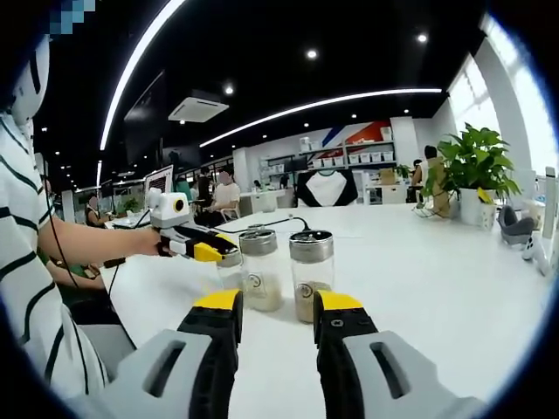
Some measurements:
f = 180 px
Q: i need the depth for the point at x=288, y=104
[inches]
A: Around 149.3 inches
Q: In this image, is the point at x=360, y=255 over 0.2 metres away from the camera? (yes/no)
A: Yes
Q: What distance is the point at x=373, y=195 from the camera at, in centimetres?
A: Around 327.9 centimetres
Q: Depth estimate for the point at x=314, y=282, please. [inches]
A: Around 8.0 inches
